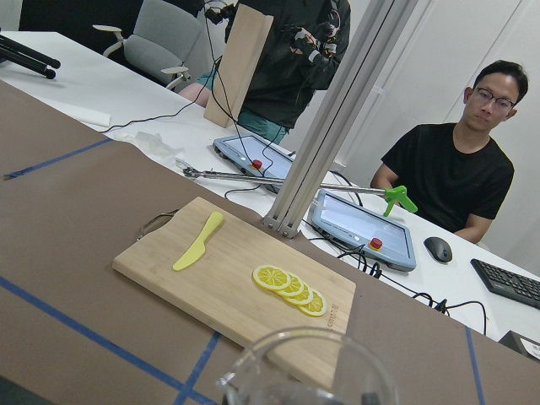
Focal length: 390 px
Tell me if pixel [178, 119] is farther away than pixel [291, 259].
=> yes
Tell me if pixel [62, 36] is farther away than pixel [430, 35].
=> no
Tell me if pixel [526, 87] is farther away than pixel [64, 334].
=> yes
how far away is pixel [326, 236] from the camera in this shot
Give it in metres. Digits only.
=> 1.02
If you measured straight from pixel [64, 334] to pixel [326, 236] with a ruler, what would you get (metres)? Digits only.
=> 0.70
